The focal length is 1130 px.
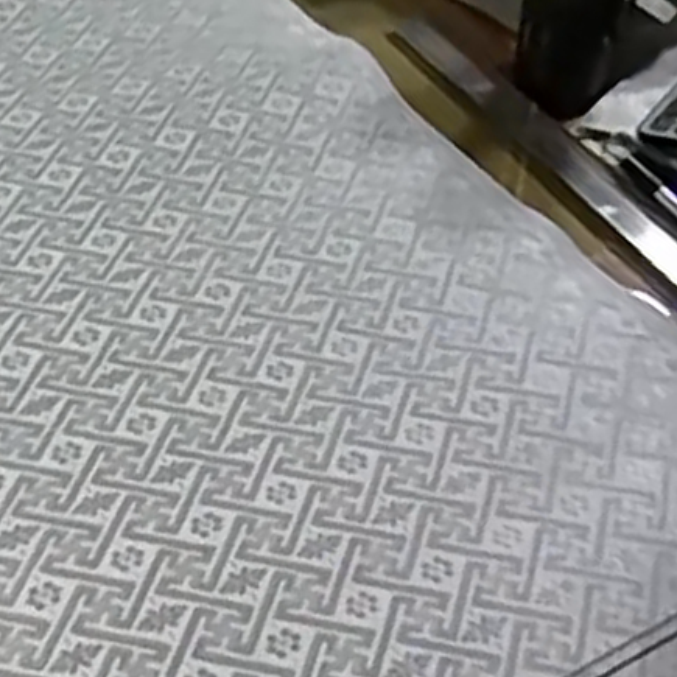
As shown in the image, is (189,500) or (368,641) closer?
(368,641)

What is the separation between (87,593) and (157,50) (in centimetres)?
52.7

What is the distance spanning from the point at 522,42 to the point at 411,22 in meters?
0.118

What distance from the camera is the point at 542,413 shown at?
692 millimetres

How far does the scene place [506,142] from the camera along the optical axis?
914 millimetres

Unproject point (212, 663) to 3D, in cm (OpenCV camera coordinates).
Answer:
(-6.3, 16.3, 57.8)

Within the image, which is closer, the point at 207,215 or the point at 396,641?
the point at 396,641

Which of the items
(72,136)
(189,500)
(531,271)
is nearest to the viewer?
(189,500)

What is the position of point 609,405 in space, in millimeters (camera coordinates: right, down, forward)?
(168, 41, 699)

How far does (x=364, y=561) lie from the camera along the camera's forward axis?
0.622 meters

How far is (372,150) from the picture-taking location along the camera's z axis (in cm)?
87.1

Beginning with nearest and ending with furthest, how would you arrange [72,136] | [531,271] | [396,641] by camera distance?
[396,641], [531,271], [72,136]

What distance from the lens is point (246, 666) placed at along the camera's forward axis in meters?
0.577

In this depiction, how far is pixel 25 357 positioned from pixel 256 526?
198 mm

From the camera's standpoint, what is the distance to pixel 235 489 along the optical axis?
65.0cm

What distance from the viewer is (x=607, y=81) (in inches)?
36.75

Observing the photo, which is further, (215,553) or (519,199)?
(519,199)

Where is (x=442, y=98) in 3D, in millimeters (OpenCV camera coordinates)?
(89, -204, 947)

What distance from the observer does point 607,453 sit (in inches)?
26.67

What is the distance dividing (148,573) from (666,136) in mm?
545

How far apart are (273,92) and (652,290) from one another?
0.346 meters

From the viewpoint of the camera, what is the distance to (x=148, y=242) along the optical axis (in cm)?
79.7

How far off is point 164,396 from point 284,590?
6.13 inches
